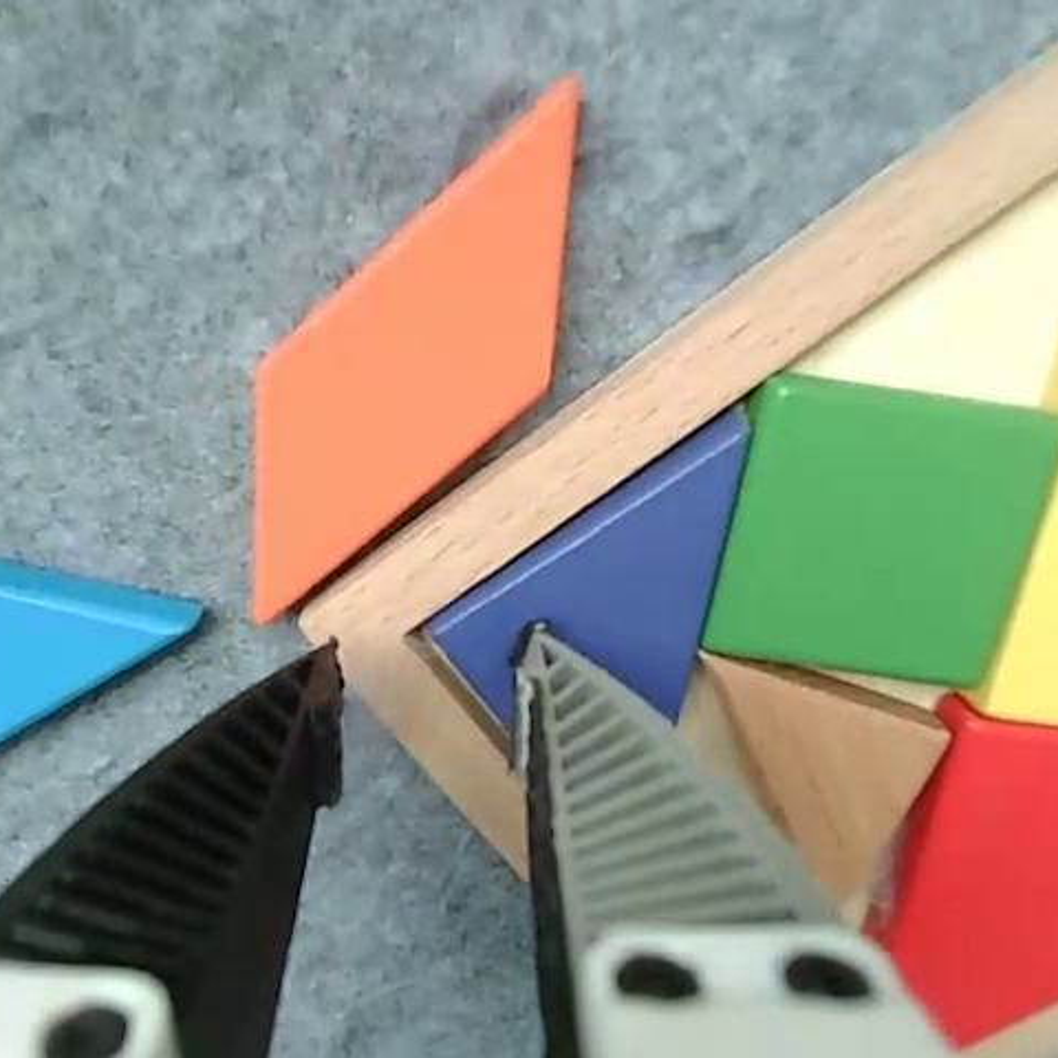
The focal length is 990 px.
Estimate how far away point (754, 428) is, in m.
0.119
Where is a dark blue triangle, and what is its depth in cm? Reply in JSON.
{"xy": [607, 583], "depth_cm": 12.6}
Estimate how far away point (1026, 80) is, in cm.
10.7
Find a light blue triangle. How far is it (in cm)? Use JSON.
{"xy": [34, 649], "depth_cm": 13.3}
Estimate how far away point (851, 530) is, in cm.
12.1
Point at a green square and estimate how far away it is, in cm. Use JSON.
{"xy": [882, 527], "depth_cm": 12.0}
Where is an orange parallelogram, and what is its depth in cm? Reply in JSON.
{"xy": [408, 355], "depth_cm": 11.8}
